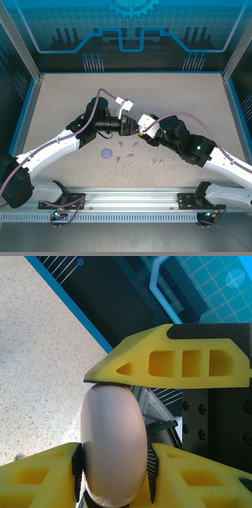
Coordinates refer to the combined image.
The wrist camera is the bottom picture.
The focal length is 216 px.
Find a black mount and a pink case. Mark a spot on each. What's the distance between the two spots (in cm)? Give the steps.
Black mount: pixel (245, 419), depth ~ 10.9 cm
Pink case: pixel (112, 442), depth ~ 7.1 cm
Gap across the image ~ 6.8 cm
Depth gap = 10.9 - 7.1 = 3.8 cm
Distance = sqrt(gap across the image**2 + depth gap**2) = sqrt(6.8**2 + 3.8**2) = 7.8 cm
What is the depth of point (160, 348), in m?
0.084
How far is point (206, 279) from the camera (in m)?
0.544
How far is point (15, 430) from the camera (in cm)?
33.8
